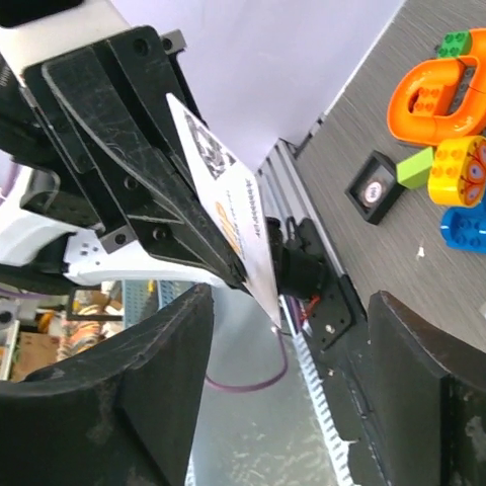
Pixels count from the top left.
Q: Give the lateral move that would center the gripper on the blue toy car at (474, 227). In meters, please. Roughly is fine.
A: 0.17 meters right to line up with the blue toy car at (474, 227).
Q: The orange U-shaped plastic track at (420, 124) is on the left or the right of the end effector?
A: From what I can see, right.
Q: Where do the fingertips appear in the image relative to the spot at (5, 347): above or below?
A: The fingertips appear above the spot at (5, 347) in the image.
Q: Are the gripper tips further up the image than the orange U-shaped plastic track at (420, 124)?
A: No.
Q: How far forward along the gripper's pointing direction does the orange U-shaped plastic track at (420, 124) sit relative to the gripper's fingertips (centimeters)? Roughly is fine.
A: About 33 centimeters along the axis.
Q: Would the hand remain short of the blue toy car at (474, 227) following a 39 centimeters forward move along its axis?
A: no
